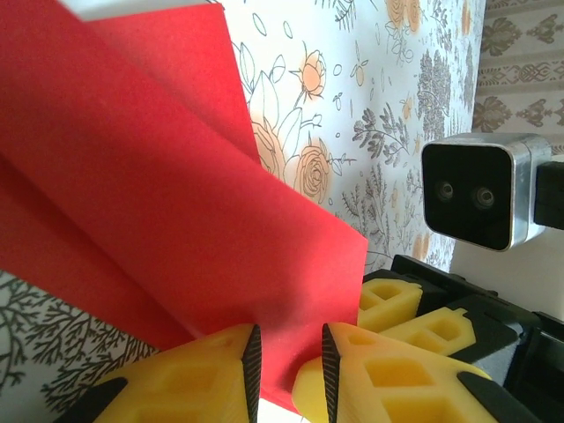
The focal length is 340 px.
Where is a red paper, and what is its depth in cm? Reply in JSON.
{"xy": [227, 247], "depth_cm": 8.2}
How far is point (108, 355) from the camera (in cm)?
7.3
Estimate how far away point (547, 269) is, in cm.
13.1
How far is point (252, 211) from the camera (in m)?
0.084
